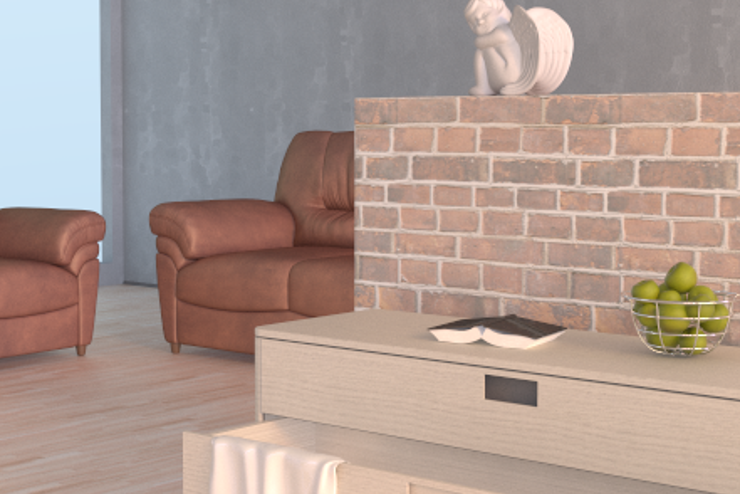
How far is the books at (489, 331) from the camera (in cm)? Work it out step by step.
Opposite edges: (438, 324), (559, 336)
Actual size ~ 21.9 cm
Size in pixels = sqrt((559 - 438)**2 + (336 - 324)**2) = 122 px
Focal length ~ 1490 px
Distance = focal length * actual size / size in pixels = 1490 * 21.9 / 122 = 267.5 cm
